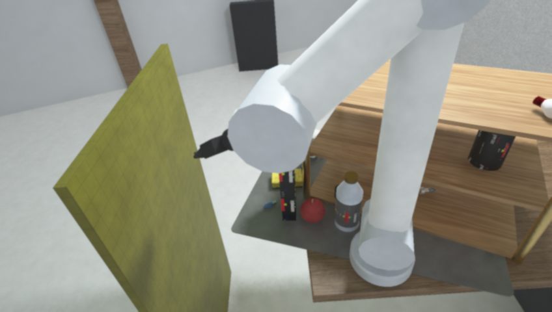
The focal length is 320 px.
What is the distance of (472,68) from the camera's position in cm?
75.1

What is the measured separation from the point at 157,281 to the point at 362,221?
0.478m

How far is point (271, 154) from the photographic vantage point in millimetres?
400

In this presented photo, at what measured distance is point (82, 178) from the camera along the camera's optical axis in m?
0.482

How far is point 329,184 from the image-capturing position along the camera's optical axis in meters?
0.912

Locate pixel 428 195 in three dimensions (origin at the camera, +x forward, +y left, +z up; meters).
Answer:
(0.852, -0.409, -0.107)

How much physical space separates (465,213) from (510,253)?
126 mm

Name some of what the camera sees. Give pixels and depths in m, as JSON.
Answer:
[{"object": "bottle", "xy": [348, 203], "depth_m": 0.728}]

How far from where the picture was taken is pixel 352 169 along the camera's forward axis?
95.5 cm

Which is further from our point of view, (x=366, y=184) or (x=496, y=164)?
(x=366, y=184)

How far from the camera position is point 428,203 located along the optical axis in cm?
83.1

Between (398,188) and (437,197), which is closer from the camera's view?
(398,188)

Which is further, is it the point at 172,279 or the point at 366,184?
the point at 366,184

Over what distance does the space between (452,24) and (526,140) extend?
1.950ft

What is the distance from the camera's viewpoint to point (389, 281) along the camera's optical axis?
65.4cm

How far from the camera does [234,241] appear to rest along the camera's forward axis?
5.861ft

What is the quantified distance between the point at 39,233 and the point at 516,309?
256.1cm

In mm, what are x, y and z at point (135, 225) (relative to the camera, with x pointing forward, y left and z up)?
(636, 282, -139)
